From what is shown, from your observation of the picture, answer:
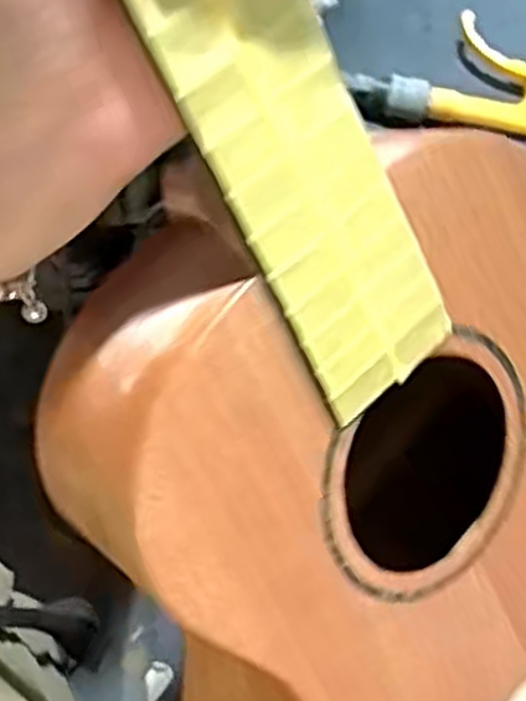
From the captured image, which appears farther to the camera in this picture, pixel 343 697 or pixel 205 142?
pixel 343 697

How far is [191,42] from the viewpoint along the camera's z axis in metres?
0.187

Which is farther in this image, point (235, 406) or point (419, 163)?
point (419, 163)

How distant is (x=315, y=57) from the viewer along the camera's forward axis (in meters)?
0.206

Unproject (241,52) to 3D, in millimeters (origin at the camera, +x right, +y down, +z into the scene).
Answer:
(-5, -68, 194)

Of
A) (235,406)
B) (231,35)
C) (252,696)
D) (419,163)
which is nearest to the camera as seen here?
(231,35)

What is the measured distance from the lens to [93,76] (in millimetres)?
185

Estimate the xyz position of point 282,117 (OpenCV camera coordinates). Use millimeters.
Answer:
(5, -56, 203)

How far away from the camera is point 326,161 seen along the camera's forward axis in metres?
0.213

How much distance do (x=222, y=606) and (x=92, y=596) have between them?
98.6cm

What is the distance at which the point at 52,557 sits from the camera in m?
1.184

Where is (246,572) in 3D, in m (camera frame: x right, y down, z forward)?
(-0.005, 0.059, 0.230)

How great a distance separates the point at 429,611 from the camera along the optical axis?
27.6 cm

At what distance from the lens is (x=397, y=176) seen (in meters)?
0.236

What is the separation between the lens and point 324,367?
22.7 cm

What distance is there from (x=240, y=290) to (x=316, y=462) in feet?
0.183

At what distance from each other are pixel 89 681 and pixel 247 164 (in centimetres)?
108.6

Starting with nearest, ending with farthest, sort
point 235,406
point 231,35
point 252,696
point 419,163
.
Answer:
point 231,35 < point 235,406 < point 419,163 < point 252,696

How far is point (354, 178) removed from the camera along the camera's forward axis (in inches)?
8.63

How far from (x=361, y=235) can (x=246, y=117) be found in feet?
0.152

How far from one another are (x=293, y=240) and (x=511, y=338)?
0.098 metres

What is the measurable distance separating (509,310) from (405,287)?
53 mm

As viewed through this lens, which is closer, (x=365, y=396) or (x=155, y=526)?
(x=155, y=526)
